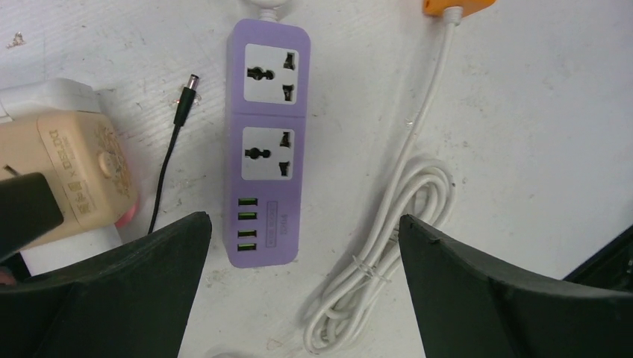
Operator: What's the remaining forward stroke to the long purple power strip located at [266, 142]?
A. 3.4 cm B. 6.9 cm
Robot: B.
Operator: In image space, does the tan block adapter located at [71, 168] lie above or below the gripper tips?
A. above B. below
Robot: A.
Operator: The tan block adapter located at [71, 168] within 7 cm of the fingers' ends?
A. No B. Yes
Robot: A.
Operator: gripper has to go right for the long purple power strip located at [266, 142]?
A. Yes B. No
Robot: B.
